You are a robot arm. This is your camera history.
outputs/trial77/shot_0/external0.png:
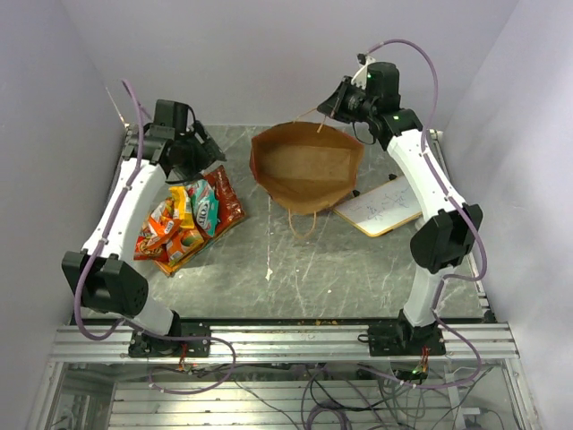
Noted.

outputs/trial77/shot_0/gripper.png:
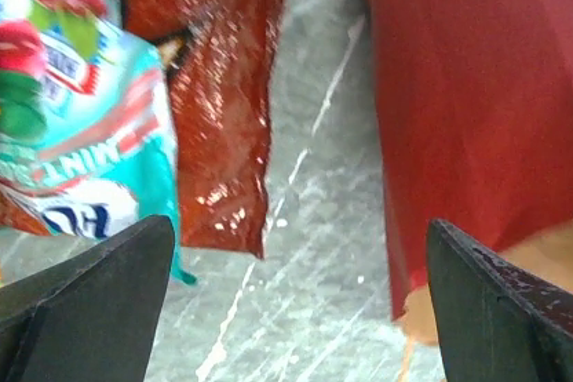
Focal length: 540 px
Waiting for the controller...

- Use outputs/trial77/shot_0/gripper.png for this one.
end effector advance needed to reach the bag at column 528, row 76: 3.9 inches.
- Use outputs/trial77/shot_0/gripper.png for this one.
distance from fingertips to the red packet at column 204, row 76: 5.4 inches.
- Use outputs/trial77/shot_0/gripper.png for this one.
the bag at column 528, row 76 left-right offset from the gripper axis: Right 3.5 inches.
